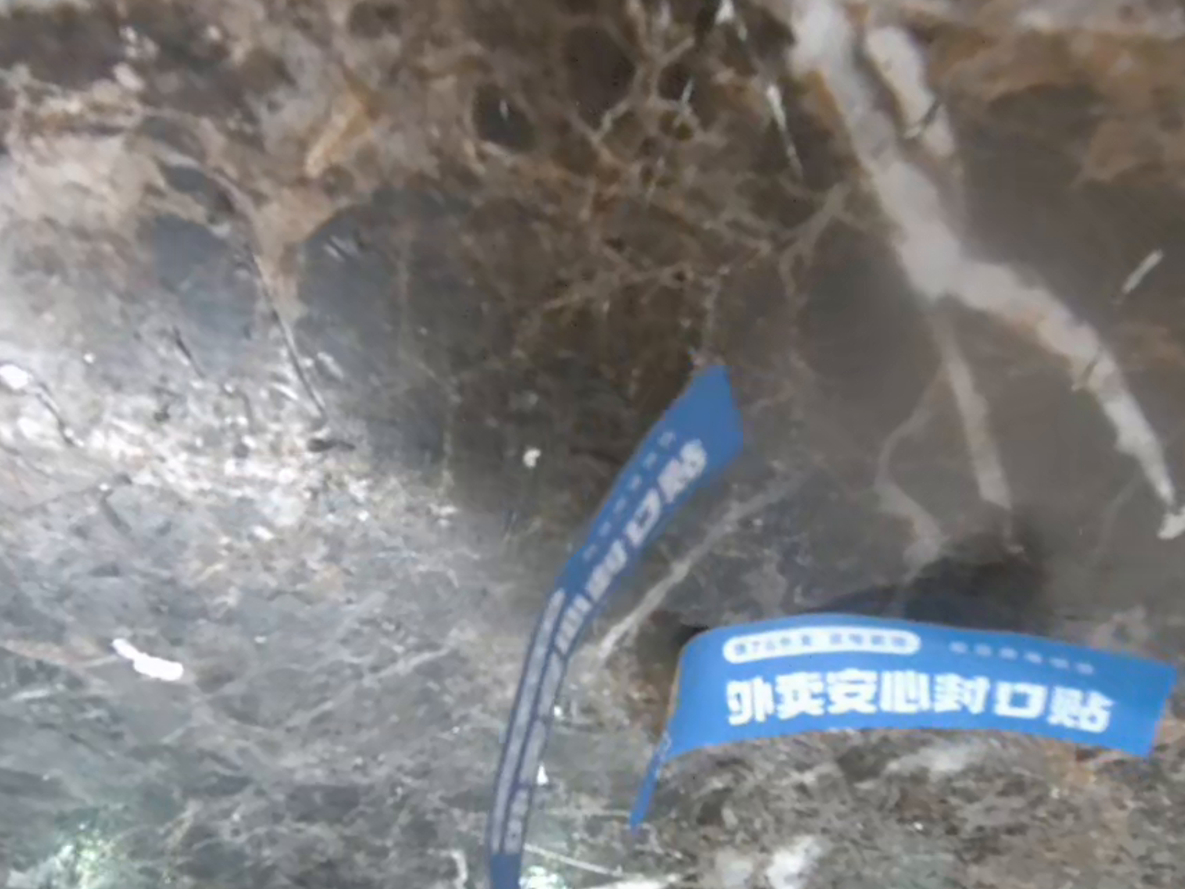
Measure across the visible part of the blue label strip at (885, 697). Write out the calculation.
Physical span ≈ 6.1 cm
Opposite edges: (668, 728), (1148, 661)
Apparent span = √((1148 − 668)² + (728 − 661)²) = 485 px
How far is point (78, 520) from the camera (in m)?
0.121
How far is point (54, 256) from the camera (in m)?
0.105
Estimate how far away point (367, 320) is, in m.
0.108
